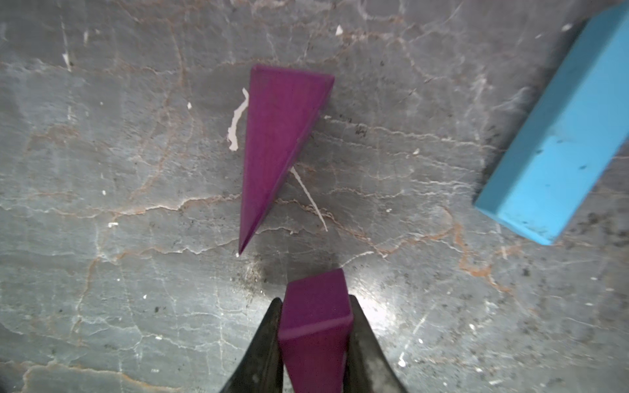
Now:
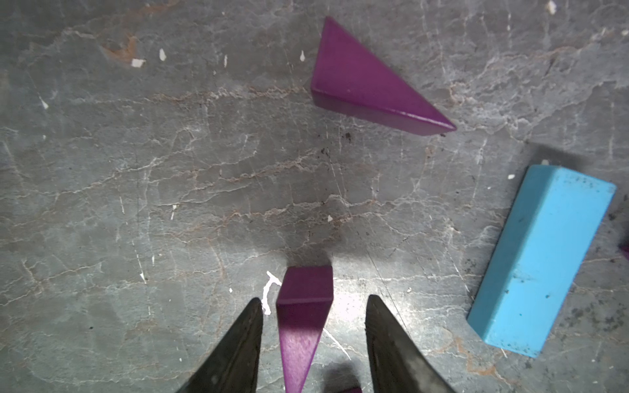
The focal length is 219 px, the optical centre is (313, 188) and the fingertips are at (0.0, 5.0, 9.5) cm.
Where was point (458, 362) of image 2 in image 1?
[451, 255]
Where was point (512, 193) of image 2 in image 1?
[562, 48]
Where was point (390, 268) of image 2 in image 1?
[400, 117]
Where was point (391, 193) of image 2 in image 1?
[424, 15]
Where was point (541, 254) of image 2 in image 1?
[590, 109]
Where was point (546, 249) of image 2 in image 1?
[596, 103]
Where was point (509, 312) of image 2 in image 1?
[535, 181]
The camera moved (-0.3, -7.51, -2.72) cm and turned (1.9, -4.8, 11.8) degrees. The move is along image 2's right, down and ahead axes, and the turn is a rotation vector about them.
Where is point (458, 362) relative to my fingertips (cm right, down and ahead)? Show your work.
Match in image 1: (451, 255)
Lens distortion: small
With the camera's turn undone = (451, 255) rotated by (-1.9, 4.8, -11.8) degrees = (492, 234)
Disparity in y = 234 - 362 = -128 px
Pixels from centre = 234 - 188 = 46 px
Depth = (focal length · move down - pixels from centre · move ahead) / disparity = (219 · (-7.51) - 46 · (-2.72)) / (-128) = (-1644.69 - (-125.12)) / (-128) = -1519.57 / (-128) = 11.9 cm
Right of the camera ≈ 7.9 cm
Down from the camera ≈ 8.9 cm
From the fingertips = (right, down, depth) - fingertips = (7.9, 8.9, 11.9) - (0.0, 5.0, 9.5) = (7.9, 3.9, 2.4) cm
Would closing now pinch that exact spot? no
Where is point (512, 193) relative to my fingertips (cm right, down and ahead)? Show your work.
Match in image 1: (562, 48)
Lens distortion: small
With the camera's turn undone = (562, 48) rotated by (-1.9, 4.8, -11.8) degrees = (563, -8)
Disparity in y = -8 - 193 = -201 px
Pixels from centre = -8 - 188 = -196 px
Depth = (focal length · move down - pixels from centre · move ahead) / disparity = (219 · (-7.51) - (-196) · (-2.72)) / (-201) = (-1644.69 - 533.12) / (-201) = -2177.81 / (-201) = 10.8 cm
Right of the camera = (x - centre x) · depth / focal length = (512 - 313) · 10.8 / 219 = 9.8 cm
Down from the camera = (y - centre y) · depth / focal length = (193 - 188) · 10.8 / 219 = 0.2 cm
From the fingertips = (right, down, depth) - fingertips = (9.8, 0.2, 10.8) - (0.0, 5.0, 9.5) = (9.8, -4.8, 1.3) cm
Would closing now pinch that exact spot? no
